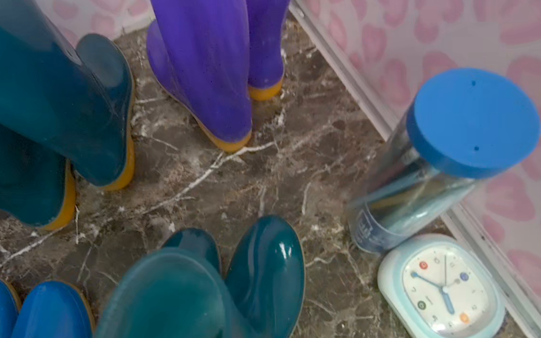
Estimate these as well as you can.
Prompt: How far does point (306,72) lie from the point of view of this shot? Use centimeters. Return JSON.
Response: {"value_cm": 49.5}

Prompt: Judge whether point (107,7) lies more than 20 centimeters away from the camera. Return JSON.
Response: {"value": true}

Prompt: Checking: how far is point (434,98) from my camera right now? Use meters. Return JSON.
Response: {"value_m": 0.222}

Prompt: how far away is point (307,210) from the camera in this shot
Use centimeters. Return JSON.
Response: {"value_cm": 40.7}

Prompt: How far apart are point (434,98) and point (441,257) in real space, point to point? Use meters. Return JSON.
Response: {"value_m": 0.193}

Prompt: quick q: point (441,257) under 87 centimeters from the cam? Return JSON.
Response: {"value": true}

